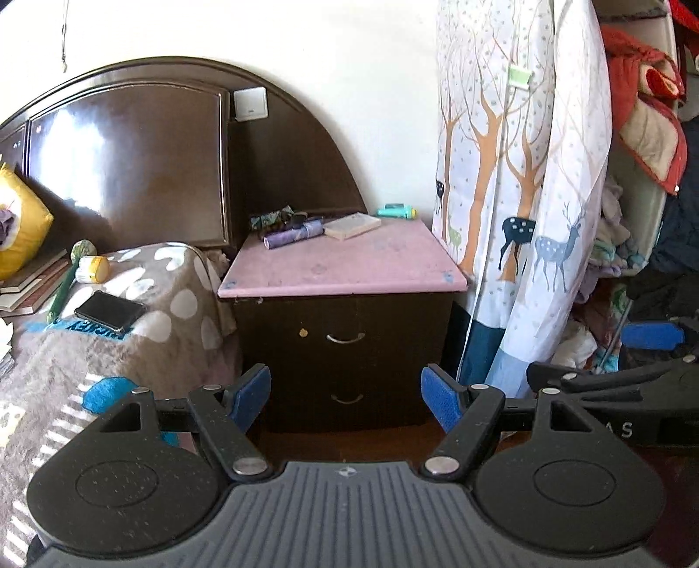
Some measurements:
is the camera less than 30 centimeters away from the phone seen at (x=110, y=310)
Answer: No
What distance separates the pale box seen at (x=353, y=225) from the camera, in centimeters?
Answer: 80.5 centimeters
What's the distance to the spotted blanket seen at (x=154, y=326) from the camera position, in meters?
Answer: 0.472 meters
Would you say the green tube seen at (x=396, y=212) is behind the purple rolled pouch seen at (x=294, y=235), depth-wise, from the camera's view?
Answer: Yes
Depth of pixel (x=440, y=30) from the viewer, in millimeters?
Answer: 530 millimeters
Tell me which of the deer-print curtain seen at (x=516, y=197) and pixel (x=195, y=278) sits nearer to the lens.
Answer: The deer-print curtain seen at (x=516, y=197)
